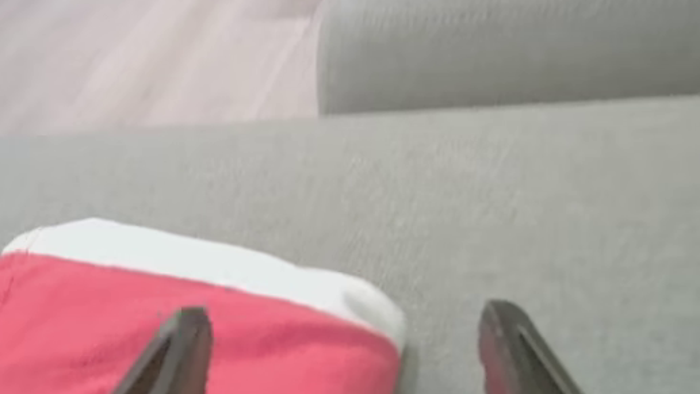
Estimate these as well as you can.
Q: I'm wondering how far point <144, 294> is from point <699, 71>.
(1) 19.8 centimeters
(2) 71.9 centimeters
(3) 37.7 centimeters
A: 3
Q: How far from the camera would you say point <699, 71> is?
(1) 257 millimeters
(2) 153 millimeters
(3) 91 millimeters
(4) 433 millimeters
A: 4
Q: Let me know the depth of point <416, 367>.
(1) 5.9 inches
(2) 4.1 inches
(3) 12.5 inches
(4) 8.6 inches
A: 4
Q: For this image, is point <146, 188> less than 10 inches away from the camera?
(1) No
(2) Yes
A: 1
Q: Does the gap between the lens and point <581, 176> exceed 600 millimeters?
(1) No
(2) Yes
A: 1
